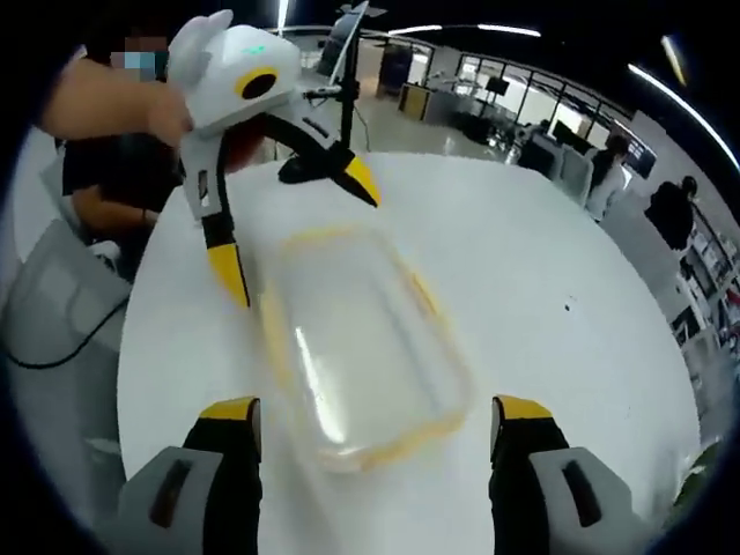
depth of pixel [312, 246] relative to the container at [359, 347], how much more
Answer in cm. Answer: about 7.5cm
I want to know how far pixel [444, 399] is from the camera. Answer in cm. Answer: about 19.5cm
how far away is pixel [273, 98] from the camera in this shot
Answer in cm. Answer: about 12.2cm
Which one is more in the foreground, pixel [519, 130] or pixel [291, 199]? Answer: pixel [291, 199]
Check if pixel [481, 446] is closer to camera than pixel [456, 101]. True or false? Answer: true
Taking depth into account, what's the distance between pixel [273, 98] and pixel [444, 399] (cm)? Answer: about 27.6cm
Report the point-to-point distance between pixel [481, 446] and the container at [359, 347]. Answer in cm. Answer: about 14.8cm
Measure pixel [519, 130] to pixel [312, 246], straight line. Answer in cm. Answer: about 501.8cm
